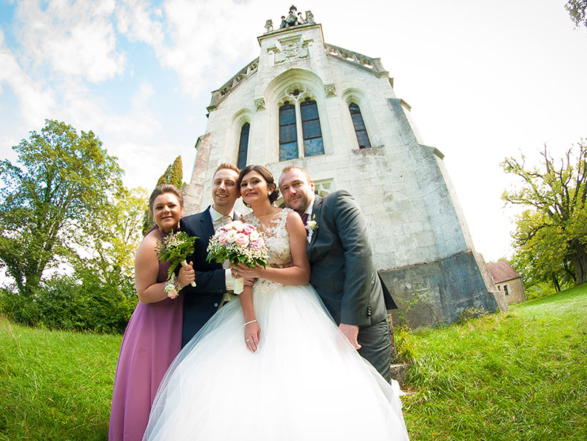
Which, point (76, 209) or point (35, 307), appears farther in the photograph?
point (76, 209)

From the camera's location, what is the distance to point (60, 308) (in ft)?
36.9

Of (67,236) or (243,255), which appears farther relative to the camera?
(67,236)

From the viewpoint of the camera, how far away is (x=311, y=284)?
247 centimetres

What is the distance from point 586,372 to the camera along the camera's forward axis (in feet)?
10.7

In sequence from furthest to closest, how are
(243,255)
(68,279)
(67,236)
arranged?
(67,236) → (68,279) → (243,255)

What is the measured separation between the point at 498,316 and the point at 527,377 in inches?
108

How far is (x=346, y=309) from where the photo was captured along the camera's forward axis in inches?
82.4

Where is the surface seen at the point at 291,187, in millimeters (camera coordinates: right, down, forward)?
(-19, -315, 2637)

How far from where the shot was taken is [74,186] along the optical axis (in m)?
17.7

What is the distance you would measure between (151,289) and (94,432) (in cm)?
204

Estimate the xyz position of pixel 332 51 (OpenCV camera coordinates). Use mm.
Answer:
(1736, -7457, 12387)

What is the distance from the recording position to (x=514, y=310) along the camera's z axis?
6877 mm

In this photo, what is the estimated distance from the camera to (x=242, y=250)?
7.03 feet

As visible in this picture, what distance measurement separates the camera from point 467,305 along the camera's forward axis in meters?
6.46

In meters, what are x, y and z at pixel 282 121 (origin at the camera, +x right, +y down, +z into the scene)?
(-0.43, -3.92, 11.11)

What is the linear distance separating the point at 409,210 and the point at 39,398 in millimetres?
8279

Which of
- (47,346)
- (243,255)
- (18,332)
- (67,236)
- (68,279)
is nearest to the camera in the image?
(243,255)

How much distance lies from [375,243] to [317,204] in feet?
19.1

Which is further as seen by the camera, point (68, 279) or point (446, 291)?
point (68, 279)

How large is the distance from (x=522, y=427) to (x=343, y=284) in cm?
227

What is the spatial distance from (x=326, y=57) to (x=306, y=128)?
346 centimetres

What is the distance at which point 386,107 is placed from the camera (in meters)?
9.94
